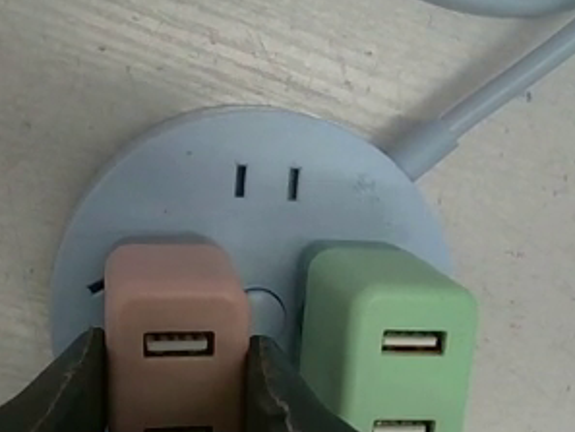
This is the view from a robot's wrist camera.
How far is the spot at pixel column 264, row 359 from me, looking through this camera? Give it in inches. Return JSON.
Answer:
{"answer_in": 5.0}
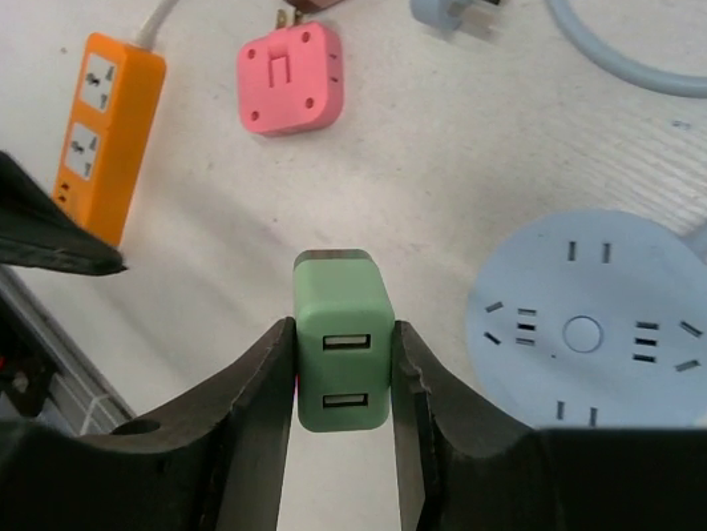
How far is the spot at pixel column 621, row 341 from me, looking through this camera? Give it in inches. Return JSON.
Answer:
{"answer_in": 7.8}
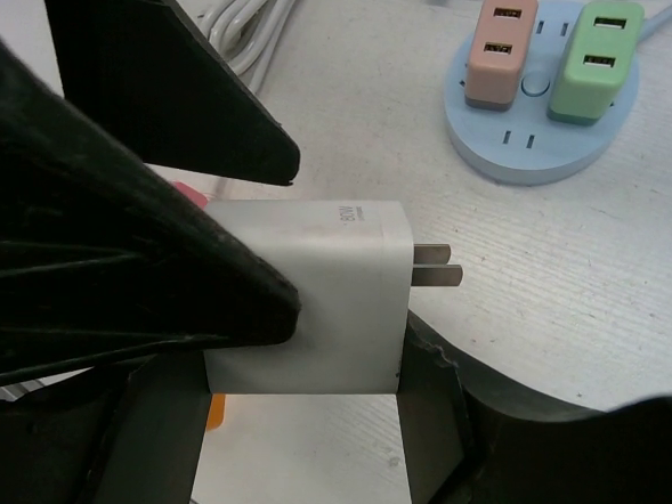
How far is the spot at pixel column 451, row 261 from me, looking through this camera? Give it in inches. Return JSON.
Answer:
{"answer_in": 11.1}
